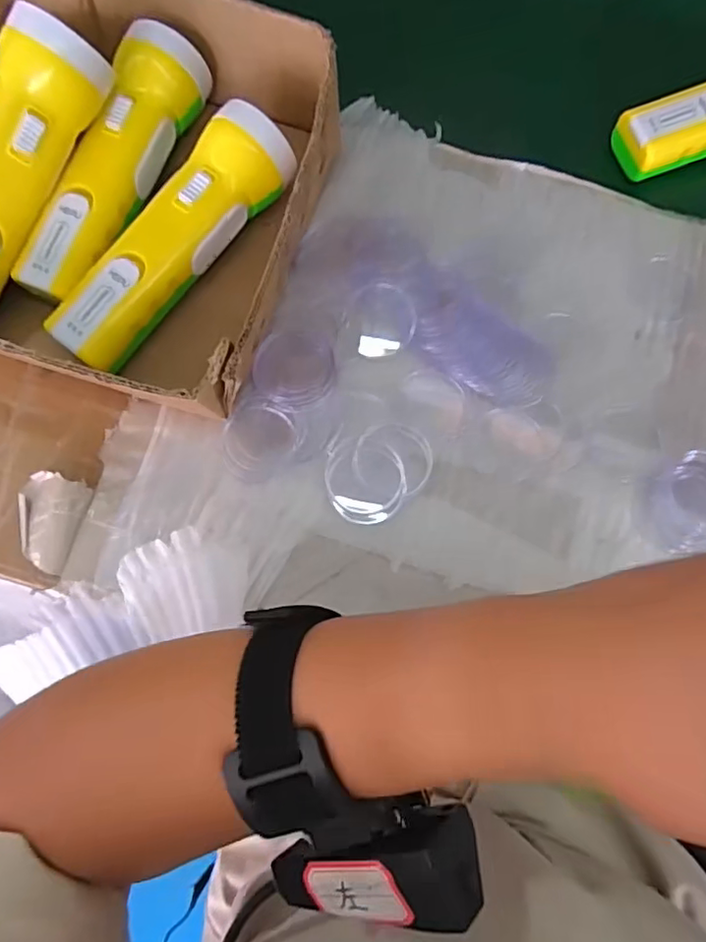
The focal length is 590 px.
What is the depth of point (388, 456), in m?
0.333
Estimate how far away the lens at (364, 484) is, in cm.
33.3
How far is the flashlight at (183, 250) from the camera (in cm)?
33.0
